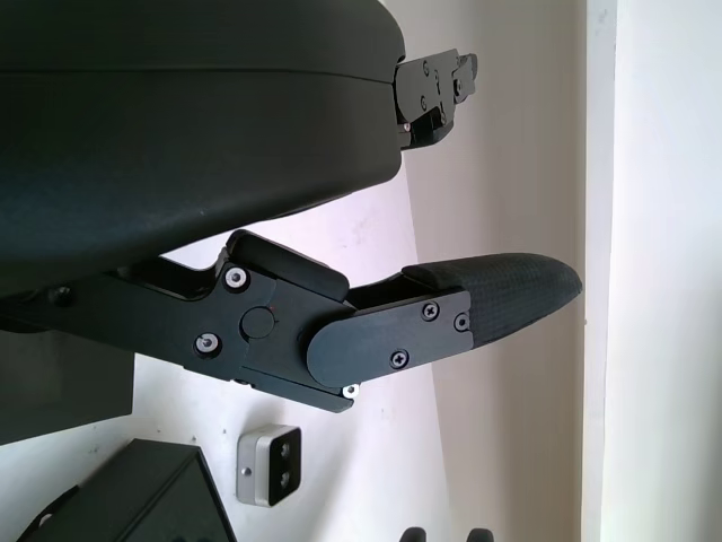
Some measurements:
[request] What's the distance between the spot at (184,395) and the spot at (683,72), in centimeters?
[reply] 40
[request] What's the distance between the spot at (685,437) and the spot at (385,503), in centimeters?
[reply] 31
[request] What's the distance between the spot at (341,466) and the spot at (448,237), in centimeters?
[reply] 23
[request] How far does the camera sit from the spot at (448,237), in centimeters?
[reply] 42
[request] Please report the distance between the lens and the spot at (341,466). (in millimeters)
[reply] 286
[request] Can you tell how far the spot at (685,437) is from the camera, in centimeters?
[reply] 43
